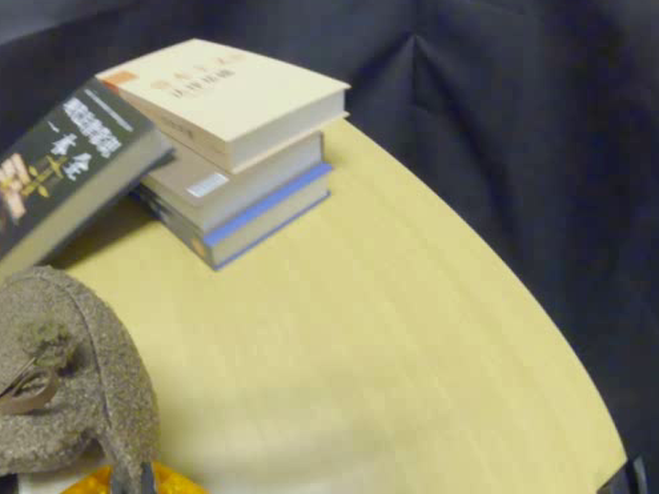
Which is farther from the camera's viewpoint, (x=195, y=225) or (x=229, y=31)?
(x=229, y=31)

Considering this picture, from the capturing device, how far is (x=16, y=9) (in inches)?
16.75

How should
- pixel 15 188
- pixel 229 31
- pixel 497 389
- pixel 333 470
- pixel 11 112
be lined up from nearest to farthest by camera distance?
pixel 333 470 → pixel 497 389 → pixel 15 188 → pixel 11 112 → pixel 229 31

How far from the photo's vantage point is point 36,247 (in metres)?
0.326

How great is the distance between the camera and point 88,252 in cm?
40.0

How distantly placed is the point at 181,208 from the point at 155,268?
75 mm

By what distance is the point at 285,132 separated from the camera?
0.384 meters

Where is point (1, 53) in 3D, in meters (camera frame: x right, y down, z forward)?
(-0.455, -0.369, 0.454)

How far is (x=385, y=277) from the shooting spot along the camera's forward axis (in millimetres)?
398

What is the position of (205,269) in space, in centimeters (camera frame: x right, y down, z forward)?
(-11.6, 2.4, 39.2)

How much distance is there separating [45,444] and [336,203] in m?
0.409

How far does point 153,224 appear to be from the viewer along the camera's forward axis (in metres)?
0.437

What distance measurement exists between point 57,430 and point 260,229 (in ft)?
1.050

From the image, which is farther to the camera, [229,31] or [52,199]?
[229,31]

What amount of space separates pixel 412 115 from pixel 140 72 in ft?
2.270

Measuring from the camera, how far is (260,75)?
43.2 cm

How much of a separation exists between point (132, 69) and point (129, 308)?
0.348 metres

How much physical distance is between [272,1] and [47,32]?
403 millimetres

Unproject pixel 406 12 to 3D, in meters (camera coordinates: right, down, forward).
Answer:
(0.237, -0.576, 0.806)

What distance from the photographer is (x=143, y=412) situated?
0.132 metres

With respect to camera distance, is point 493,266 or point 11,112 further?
point 11,112

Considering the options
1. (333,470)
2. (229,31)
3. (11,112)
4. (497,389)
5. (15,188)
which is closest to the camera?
(333,470)

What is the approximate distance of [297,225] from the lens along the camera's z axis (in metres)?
0.445
